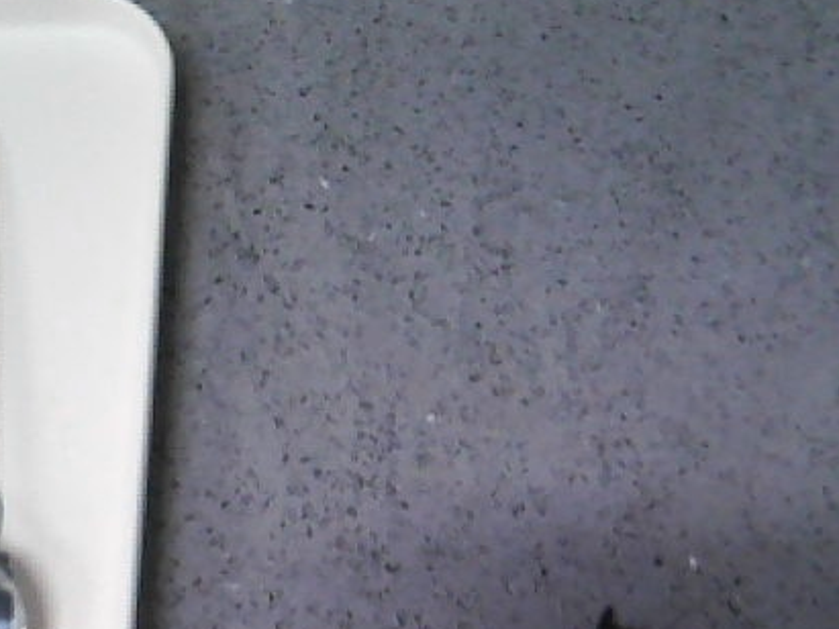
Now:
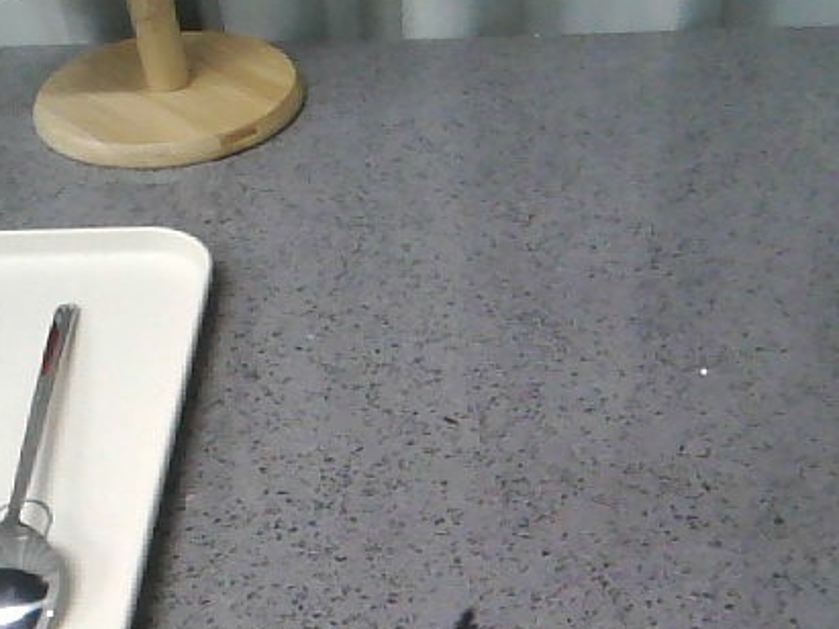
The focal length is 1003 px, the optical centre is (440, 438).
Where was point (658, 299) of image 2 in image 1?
[812, 120]
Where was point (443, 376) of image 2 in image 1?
[515, 261]
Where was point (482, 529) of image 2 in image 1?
[575, 523]
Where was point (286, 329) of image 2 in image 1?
[289, 170]
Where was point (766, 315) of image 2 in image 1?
out of view
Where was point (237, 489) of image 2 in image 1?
[247, 452]
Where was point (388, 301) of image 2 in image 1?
[431, 118]
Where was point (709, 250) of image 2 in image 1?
out of view
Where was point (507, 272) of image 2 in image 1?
[598, 66]
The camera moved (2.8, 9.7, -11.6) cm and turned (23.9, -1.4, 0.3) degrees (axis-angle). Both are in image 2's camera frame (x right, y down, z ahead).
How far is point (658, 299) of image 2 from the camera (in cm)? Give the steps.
Match in image 1: (812, 120)
Lens distortion: small
Without the rotation = (812, 120) rotated by (-23.9, 1.4, -0.3) degrees = (824, 546)
Disparity in y = 546 − 299 = 247 px
Pixels from centre = 546 − 438 = 108 px
Depth = (focal length × move down − pixels from centre × move ahead) / disparity = (1003 × 9.7 − 108 × (-11.6)) / 247 = (9729.1 − (-1252.8)) / 247 = 10981.9 / 247 = 44.5 cm
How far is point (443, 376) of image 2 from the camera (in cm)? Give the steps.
Match in image 1: (515, 261)
Lens distortion: small
Without the rotation = (515, 261) rotated by (-23.9, 1.4, -0.3) degrees = (541, 686)
Disparity in y = 686 − 376 = 310 px
Pixels from centre = 686 − 438 = 248 px
Depth = (focal length × move down − pixels from centre × move ahead) / disparity = (1003 × 9.7 − 248 × (-11.6)) / 310 = (9729.1 − (-2876.8)) / 310 = 12605.9 / 310 = 40.7 cm
